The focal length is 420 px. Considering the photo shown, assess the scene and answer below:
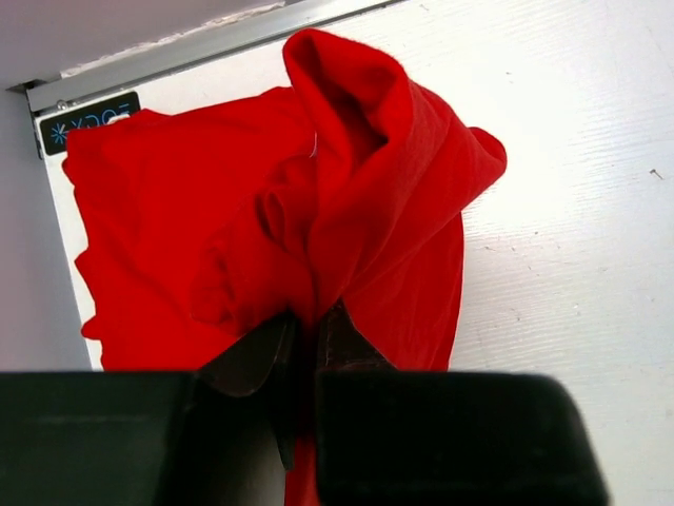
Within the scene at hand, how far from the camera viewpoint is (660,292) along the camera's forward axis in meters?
0.30

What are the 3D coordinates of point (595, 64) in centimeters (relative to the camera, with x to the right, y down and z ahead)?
(19.0, -13.7, 29.2)

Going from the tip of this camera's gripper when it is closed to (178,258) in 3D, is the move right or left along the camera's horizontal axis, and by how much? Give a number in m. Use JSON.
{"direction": "left", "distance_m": 0.121}

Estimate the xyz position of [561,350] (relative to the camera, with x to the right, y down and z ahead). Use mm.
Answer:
(178, 71, 313)

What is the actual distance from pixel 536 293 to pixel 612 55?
17.7 cm

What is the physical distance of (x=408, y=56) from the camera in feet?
1.04

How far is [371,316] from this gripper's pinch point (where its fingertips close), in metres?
0.03

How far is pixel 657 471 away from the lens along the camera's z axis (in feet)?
1.01

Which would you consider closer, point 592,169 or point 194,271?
point 592,169

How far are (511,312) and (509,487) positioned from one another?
317 millimetres

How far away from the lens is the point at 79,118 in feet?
1.26

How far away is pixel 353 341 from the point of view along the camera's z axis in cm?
9.8

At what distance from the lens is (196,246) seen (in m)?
0.34

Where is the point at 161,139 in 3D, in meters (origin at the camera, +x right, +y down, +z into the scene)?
(-0.140, -0.098, 0.343)

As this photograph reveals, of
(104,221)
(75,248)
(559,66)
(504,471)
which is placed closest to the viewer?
(504,471)

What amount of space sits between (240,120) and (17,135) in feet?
0.85

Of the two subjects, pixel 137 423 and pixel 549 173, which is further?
pixel 549 173

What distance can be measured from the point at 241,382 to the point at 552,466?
53mm

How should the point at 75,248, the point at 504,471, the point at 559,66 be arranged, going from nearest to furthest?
1. the point at 504,471
2. the point at 559,66
3. the point at 75,248

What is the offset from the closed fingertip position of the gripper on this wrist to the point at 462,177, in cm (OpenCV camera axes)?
(5.8, -4.8, 1.2)

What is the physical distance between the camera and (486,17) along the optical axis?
0.997ft

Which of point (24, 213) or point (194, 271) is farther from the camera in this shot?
point (24, 213)

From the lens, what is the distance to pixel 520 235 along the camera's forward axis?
1.025ft

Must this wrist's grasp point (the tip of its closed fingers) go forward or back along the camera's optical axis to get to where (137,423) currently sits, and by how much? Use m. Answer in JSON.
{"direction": "back", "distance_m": 0.117}

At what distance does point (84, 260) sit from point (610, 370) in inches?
17.91

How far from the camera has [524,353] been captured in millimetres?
319

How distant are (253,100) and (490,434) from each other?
0.34 meters
